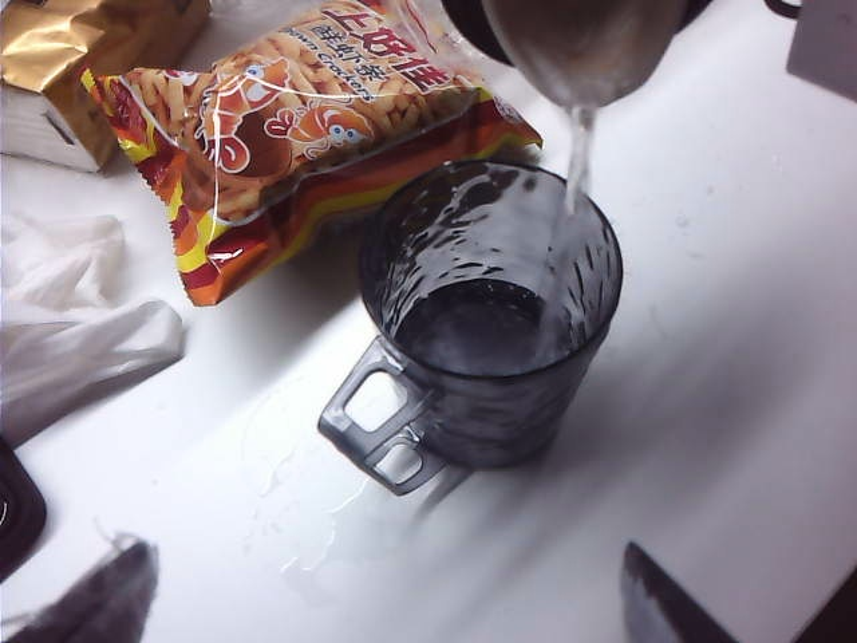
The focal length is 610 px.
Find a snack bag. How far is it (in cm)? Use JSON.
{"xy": [309, 127], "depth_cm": 24.6}
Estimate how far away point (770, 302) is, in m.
0.275
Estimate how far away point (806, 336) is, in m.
0.267
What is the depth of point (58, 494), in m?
0.244
